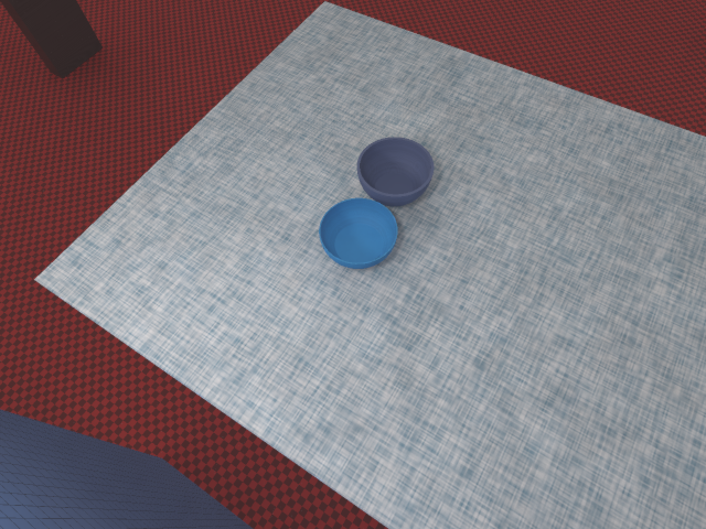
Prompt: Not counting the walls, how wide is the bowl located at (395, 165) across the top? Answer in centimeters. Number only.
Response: 11.2

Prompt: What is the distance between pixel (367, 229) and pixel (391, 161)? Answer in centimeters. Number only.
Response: 13.4

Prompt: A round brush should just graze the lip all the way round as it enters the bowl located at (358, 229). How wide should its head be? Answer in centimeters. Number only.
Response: 11.3

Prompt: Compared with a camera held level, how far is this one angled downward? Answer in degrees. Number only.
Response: 61

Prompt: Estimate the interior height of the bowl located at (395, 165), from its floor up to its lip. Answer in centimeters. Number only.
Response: 5.7

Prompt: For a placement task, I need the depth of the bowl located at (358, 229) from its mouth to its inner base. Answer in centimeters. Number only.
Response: 4.1

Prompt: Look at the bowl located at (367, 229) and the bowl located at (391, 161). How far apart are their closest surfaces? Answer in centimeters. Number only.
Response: 0.6

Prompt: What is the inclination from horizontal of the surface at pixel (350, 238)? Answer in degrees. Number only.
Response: 0

